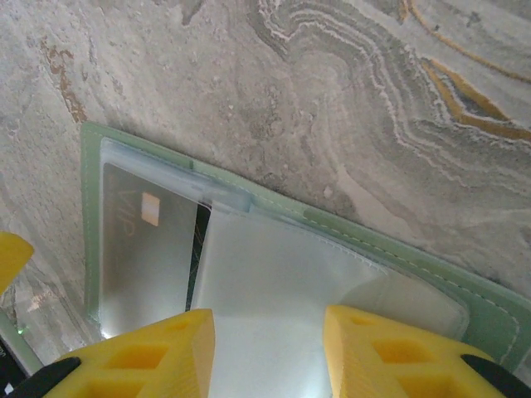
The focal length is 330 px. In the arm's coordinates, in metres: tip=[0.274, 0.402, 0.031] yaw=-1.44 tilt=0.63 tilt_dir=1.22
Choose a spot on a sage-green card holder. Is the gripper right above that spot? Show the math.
Sage-green card holder: pixel (484, 314)
Spot straight below the gripper: (288, 306)
Error right in the image: about 0.051 m
Error up in the image: about 0.009 m, after correcting for the viewing angle (in raw pixels, the point is below the landing spot)
Image right, in the arm's axes = (cos(yaw), sin(yaw)) = (cos(-1.44), sin(-1.44)) = (0.130, -0.991)
Image up, in the arm's axes = (-sin(yaw), cos(yaw)) = (0.991, 0.130)
Move = error right * image right + error up * image up = 0.051 * (0.130, -0.991) + 0.009 * (0.991, 0.130) = (0.016, -0.049) m
Target = tip + move = (0.274, 0.402) + (0.016, -0.049) = (0.290, 0.353) m
Distance to move = sqrt(0.016^2 + (-0.049)^2) = 0.052 m
Lined up (within 0.02 m)? 0.052 >= 0.02, so no
